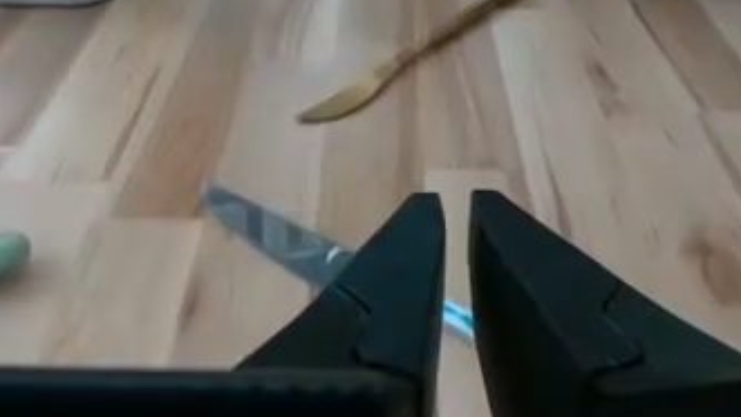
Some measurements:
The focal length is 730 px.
> What is the Euclidean distance from the gripper fingertips to the slim gold knife seen at 426,43?
1. 20.1 cm
2. 28.9 cm
2
